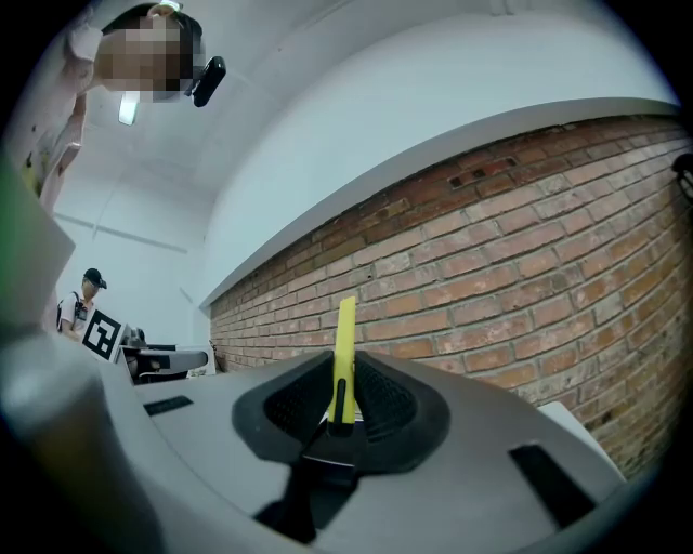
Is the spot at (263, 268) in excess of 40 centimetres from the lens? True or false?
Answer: True.
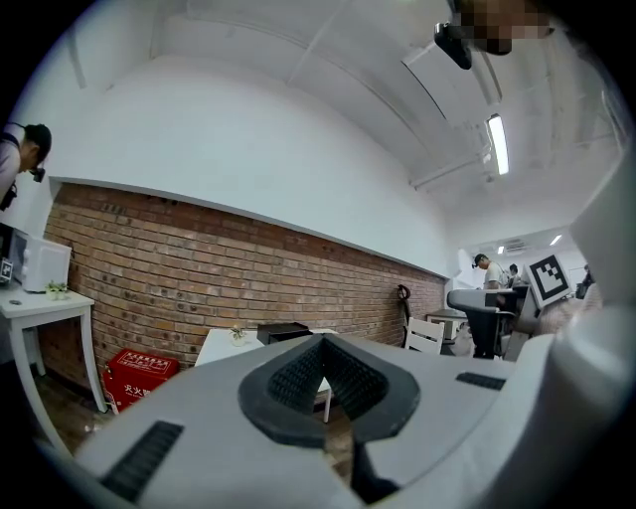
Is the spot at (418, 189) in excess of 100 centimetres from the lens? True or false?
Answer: True.
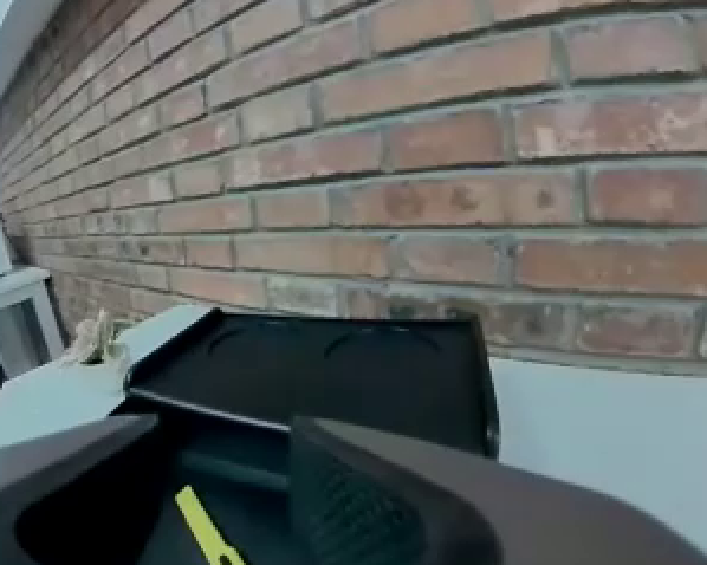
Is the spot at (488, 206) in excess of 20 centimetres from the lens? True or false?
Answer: True.
